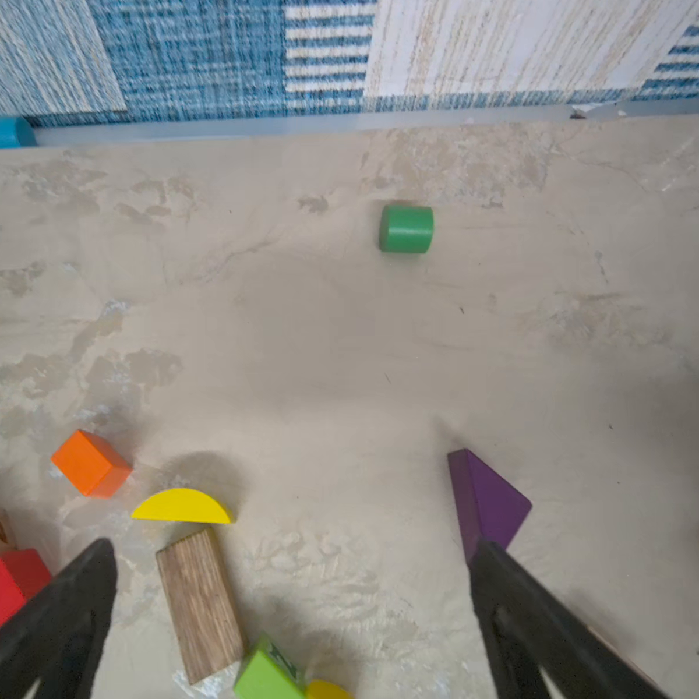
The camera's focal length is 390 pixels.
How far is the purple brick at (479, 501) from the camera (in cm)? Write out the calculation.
Real span ≈ 3.4 cm
Edge pixels: (456, 506), (521, 494)
Span in the image = √((521 - 456)² + (506 - 494)²) = 66 px
Distance from the camera = focal length · real span / span in the image = 390 · 3.4 / 66 = 20.1 cm
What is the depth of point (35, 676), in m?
0.067
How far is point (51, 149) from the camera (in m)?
0.318
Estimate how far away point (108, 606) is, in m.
0.092
